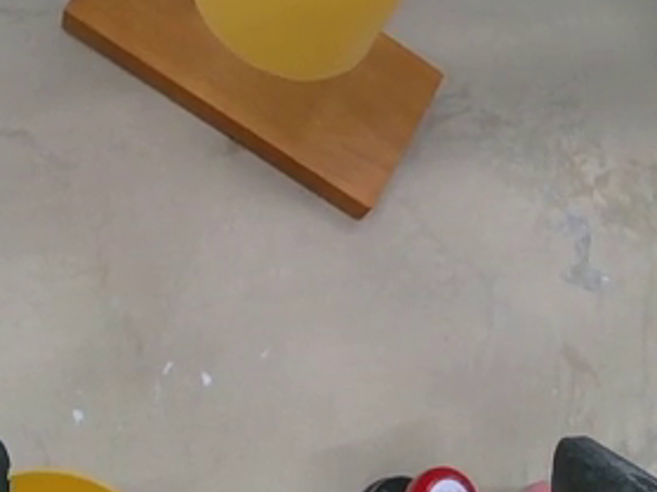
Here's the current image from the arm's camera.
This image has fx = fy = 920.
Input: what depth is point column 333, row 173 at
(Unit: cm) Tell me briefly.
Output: About 55.2 centimetres from the camera.
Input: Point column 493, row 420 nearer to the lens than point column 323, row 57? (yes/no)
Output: No.
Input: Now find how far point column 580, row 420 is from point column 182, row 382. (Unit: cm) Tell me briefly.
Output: Around 25.4 centimetres.
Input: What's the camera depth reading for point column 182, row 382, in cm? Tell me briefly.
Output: Estimated at 49.4 centimetres.
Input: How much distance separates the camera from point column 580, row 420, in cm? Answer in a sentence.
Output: I'd say 57.4 centimetres.
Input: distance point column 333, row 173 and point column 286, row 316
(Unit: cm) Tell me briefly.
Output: ~9.1 centimetres
